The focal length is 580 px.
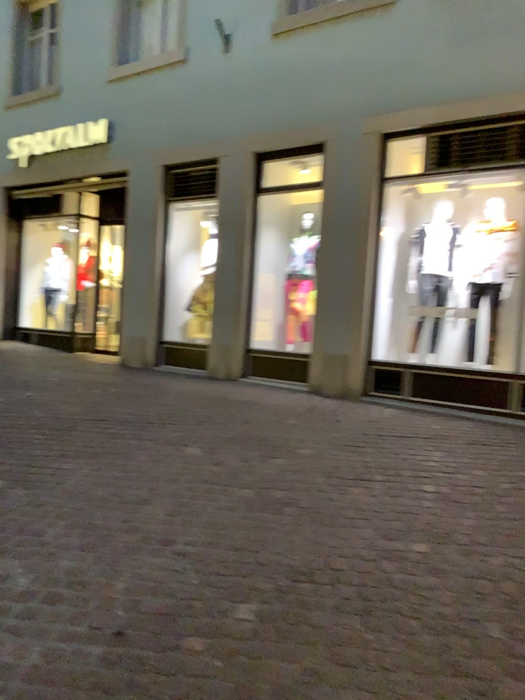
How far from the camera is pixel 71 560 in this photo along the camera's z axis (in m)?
2.53

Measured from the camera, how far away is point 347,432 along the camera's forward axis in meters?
4.55

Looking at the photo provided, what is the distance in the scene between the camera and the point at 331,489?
134 inches

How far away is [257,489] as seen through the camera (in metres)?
3.38

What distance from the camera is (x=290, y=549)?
2.69 meters

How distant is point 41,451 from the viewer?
3852mm

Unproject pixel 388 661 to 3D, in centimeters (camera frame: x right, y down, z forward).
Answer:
(42, 107, 194)

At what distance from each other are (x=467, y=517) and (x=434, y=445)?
3.97 ft

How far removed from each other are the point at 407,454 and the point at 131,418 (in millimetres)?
2200

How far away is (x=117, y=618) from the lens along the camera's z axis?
2.13m

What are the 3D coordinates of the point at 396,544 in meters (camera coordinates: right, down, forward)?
(0.65, 0.96, 2.77)

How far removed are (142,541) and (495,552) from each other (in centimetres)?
165

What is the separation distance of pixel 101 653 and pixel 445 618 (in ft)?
4.14

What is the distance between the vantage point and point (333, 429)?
4.63 m

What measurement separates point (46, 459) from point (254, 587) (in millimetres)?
1931

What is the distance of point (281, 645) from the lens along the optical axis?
79.2 inches

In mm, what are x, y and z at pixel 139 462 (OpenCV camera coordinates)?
(-791, 776, 3756)
